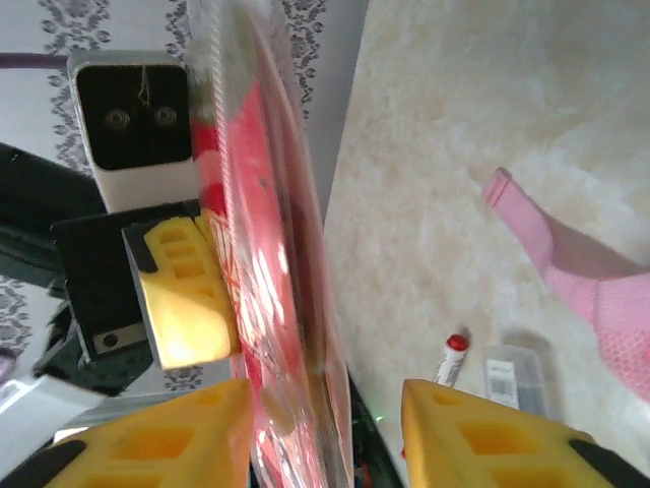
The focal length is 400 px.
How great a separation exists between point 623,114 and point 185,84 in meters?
0.22

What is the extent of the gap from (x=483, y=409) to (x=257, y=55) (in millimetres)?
78

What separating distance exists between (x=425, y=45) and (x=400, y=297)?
0.822ft

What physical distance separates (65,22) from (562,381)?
61.1 cm

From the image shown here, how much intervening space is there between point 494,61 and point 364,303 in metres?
0.30

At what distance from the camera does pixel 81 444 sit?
63 mm

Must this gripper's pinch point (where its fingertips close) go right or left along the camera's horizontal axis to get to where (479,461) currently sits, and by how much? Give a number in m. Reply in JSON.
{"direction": "right", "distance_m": 0.022}

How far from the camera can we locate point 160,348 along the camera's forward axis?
0.13m

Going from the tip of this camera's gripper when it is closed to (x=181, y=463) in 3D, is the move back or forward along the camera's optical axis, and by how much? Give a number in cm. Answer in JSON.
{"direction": "back", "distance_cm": 3.5}

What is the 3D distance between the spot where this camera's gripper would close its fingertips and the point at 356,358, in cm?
43.7

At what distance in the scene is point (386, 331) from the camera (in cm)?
44.6

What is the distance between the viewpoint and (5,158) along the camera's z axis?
0.688 ft

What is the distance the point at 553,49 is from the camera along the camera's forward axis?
0.823 feet

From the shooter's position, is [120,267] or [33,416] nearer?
[120,267]

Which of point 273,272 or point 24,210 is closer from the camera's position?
point 273,272

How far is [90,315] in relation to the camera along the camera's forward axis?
17.1 centimetres

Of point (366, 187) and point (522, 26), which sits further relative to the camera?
point (366, 187)

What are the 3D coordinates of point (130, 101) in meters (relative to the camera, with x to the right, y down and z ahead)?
(-0.075, -0.057, 0.153)

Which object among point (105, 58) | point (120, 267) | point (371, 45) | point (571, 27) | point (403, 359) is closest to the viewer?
point (105, 58)

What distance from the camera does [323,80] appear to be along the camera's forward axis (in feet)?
1.92

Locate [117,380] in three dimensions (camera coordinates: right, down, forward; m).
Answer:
(-0.146, 0.093, 0.279)

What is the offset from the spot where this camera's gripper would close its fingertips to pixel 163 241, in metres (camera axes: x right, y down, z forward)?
(-0.062, -0.038, 0.057)

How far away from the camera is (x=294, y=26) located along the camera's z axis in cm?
54.6

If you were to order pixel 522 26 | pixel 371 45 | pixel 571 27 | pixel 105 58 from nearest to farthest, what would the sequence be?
pixel 105 58 → pixel 571 27 → pixel 522 26 → pixel 371 45

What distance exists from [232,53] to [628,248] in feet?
0.74

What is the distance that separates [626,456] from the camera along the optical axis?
0.684ft

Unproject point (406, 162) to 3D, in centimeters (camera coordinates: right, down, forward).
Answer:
(8.4, -8.9, 41.2)
